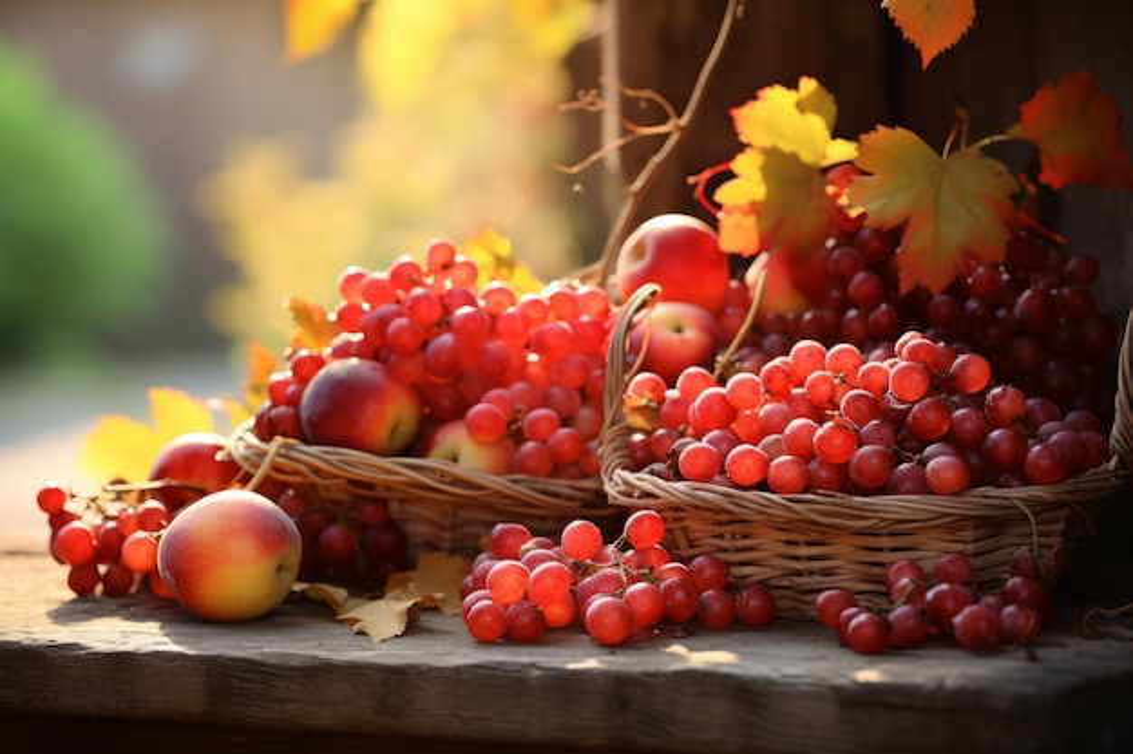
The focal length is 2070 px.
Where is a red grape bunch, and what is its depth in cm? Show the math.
Position in the image: (858, 425)
Edges: (627, 414), (1101, 429)
Span in pixels = √((1101 − 627)² + (429 − 414)²) = 474 px
Real span ≈ 24.1 cm
Distance from the camera = focal length × real span ÷ span in pixels = 2070 × 24.1 ÷ 474 = 105.2 cm
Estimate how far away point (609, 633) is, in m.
1.015
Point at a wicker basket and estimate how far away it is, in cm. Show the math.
Position in the image: (851, 523)
Edges: (609, 498), (1086, 523)
Span in pixels = √((1086 − 609)² + (523 − 498)²) = 478 px
Real span ≈ 23.9 cm
Distance from the camera = focal length × real span ÷ span in pixels = 2070 × 23.9 ÷ 478 = 103.5 cm
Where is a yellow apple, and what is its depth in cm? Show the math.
Position in the image: (230, 556)
Edges: (158, 572), (301, 541)
Span in pixels = √((301 − 158)² + (572 − 541)²) = 146 px
Real span ≈ 7.8 cm
Distance from the camera = focal length × real span ÷ span in pixels = 2070 × 7.8 ÷ 146 = 110.6 cm
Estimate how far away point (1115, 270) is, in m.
1.250
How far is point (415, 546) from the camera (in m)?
1.215
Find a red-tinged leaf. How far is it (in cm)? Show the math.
Position in the image: (934, 205)
Edges: (862, 150), (1001, 254)
Span in pixels = √((1001 − 862)² + (254 − 150)²) = 174 px
Real span ≈ 9.5 cm
Distance from the camera = focal length × real span ÷ span in pixels = 2070 × 9.5 ÷ 174 = 113.0 cm
